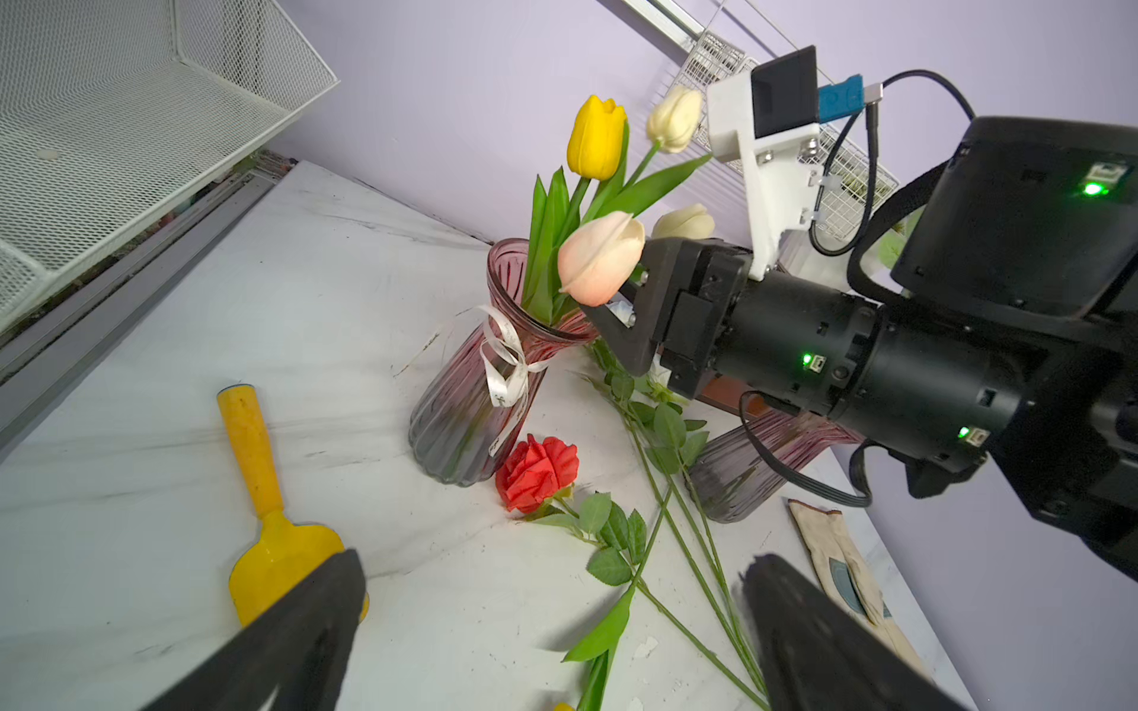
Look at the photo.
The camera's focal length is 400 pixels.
From the image, the width of the yellow tulip seen at column 598, row 129 is estimated at 3.2 cm.
